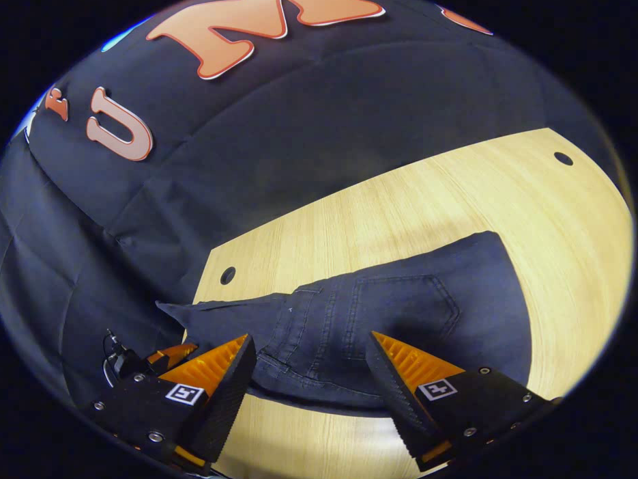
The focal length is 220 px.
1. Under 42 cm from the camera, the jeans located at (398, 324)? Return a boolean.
True
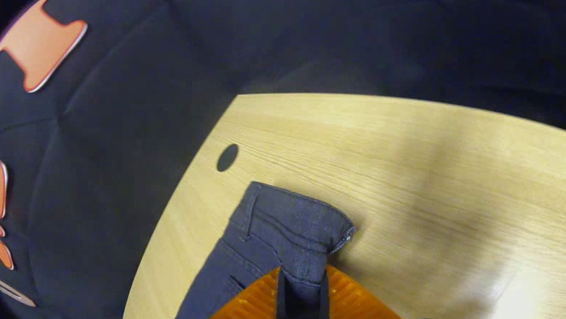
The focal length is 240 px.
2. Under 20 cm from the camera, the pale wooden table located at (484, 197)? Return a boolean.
True
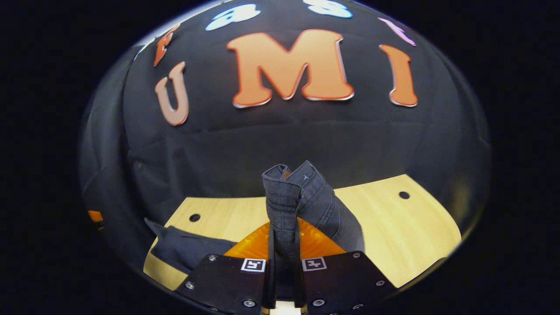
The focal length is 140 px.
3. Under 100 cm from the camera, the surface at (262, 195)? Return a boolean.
True
